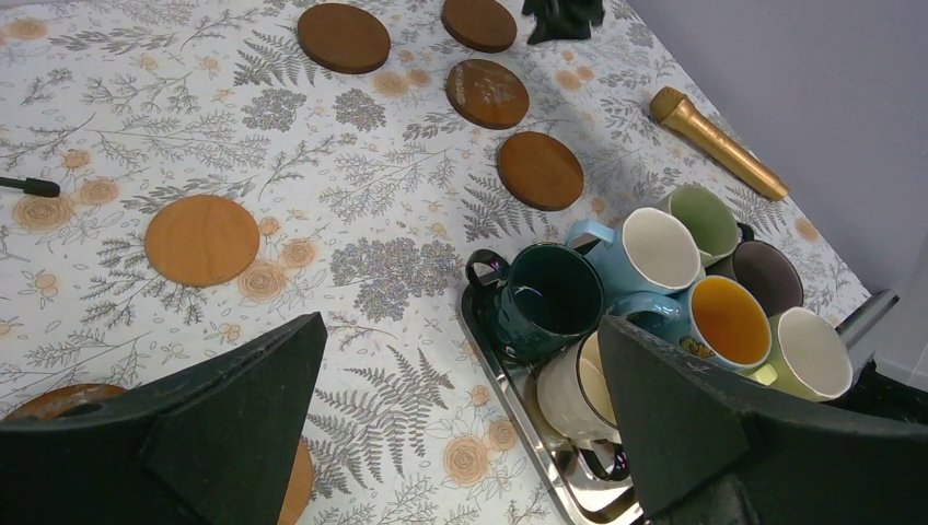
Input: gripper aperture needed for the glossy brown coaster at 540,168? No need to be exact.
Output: 108 mm
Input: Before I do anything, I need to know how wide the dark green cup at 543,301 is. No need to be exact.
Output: 113 mm
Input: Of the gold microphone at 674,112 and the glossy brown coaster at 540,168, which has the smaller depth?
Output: The glossy brown coaster
